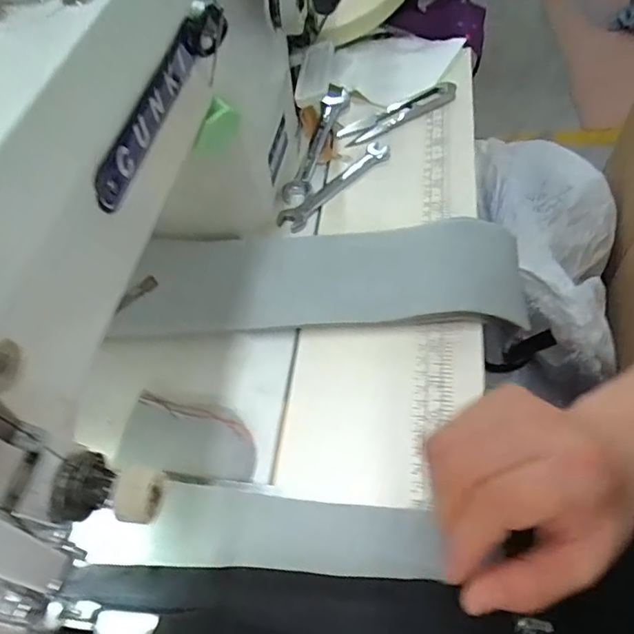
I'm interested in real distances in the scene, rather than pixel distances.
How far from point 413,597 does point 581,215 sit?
0.922 meters

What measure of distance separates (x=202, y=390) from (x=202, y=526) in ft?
0.283

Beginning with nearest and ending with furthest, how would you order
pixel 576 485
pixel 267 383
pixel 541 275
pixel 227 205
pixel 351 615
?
pixel 576 485 < pixel 351 615 < pixel 267 383 < pixel 227 205 < pixel 541 275

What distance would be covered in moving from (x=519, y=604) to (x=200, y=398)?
0.686 ft

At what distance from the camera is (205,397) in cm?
34.5

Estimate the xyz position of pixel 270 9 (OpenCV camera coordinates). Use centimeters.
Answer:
(-3.1, -20.6, 36.4)

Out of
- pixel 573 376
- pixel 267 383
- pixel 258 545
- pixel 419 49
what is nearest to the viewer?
pixel 258 545

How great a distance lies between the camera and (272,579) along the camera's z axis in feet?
0.884

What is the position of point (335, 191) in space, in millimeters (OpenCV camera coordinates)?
(15, -101, 439)

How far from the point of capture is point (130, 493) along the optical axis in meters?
0.186

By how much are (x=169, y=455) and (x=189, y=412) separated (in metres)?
0.028

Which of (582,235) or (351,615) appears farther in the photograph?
(582,235)

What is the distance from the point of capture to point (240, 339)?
369mm

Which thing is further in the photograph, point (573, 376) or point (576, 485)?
point (573, 376)

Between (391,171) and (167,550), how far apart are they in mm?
317

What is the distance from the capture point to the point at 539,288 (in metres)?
0.726

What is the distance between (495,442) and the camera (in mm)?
242

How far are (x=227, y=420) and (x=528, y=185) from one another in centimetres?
88.7

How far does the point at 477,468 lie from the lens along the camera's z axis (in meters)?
0.236

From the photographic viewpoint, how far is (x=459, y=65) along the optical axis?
504mm

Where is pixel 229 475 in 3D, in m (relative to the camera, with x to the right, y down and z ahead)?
(-0.051, 0.092, 0.316)

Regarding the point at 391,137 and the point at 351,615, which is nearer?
the point at 351,615

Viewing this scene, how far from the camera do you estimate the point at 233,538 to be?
294 millimetres
